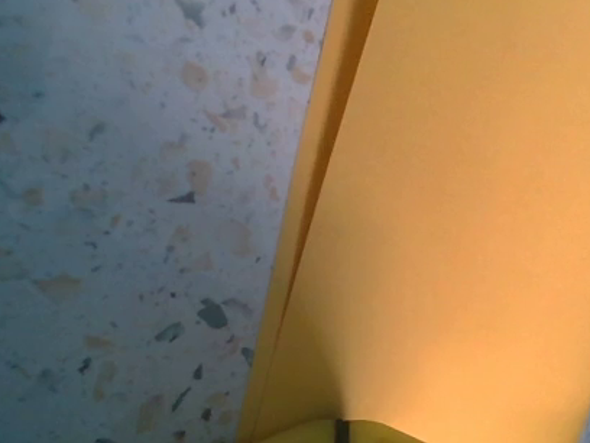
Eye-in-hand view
Q: Measured from the camera, is the surface at <263, 52> farther than the surface at <394, 348>? True or false?
A: false
Q: distance camera the surface at <441, 420>
A: 106 mm
Q: Order the surface at <54, 352> and the surface at <389, 217> by distance to the camera: which is closest?
A: the surface at <54, 352>
Q: What's the depth to the surface at <314, 433>?
A: 83 mm
Q: Checking: how far is the surface at <263, 52> from the surface at <109, 228>?
A: 27 mm
Q: Check whether the distance from the camera to the surface at <109, 228> is below 30 mm. True or false?
A: false
Q: The surface at <54, 352> to the surface at <394, 348>, how far?
A: 53 mm
